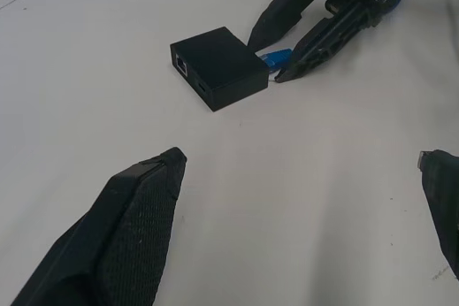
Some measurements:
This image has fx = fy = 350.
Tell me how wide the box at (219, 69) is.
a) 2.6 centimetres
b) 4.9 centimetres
b
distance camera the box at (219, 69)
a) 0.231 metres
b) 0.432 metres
a
